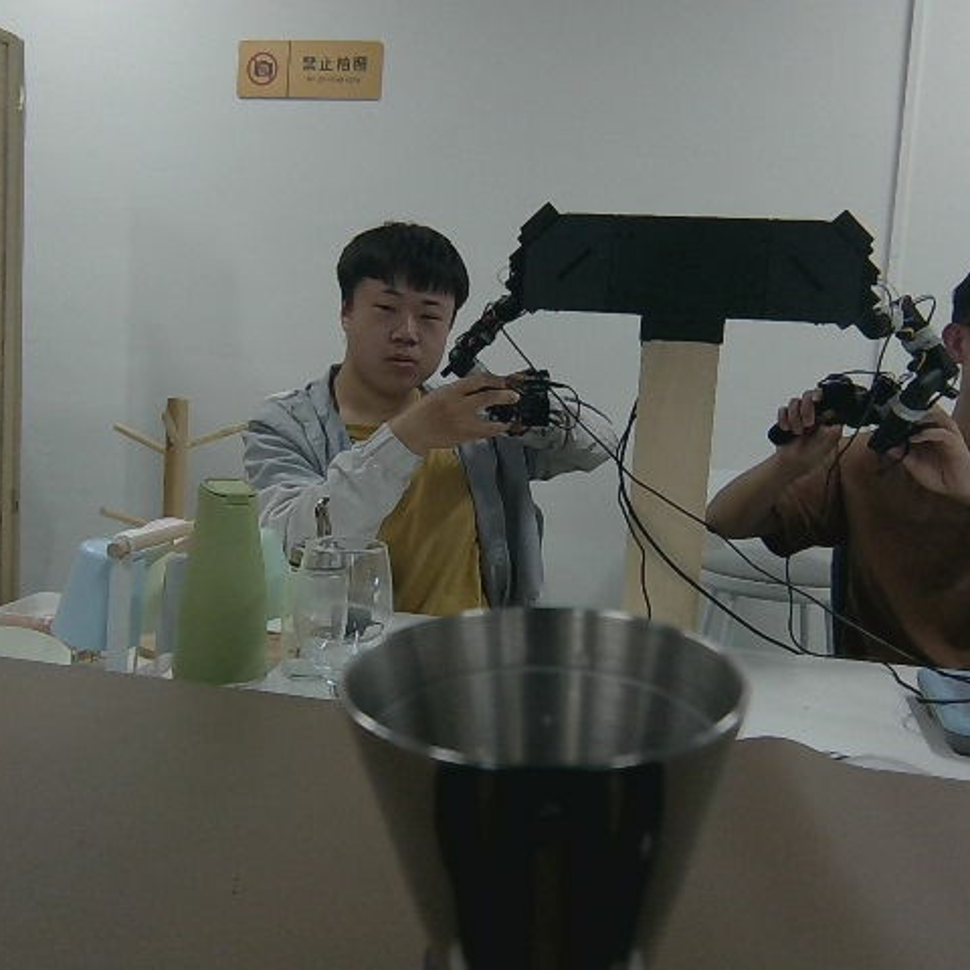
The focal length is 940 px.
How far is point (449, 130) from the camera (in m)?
2.47
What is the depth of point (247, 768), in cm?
50.8
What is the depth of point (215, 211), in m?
2.59
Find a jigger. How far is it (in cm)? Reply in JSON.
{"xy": [568, 869], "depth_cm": 20.6}
